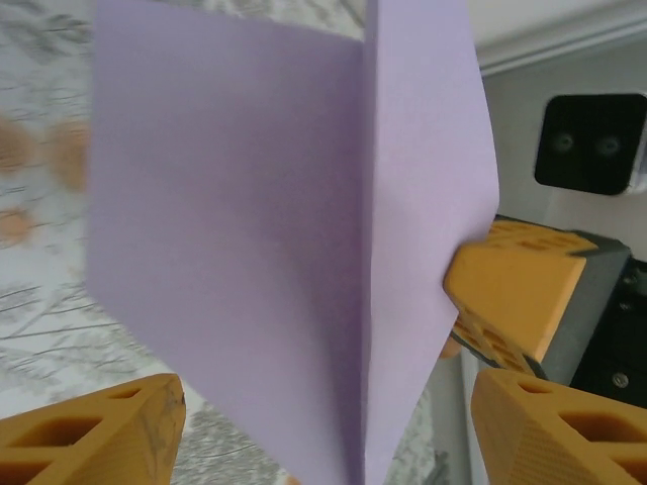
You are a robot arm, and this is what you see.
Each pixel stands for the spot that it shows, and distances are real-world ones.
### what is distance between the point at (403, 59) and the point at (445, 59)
1.3 centimeters

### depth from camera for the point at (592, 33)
66.4 centimeters

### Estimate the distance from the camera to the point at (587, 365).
15.4 centimeters

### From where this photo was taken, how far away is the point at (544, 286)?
11.9 centimeters

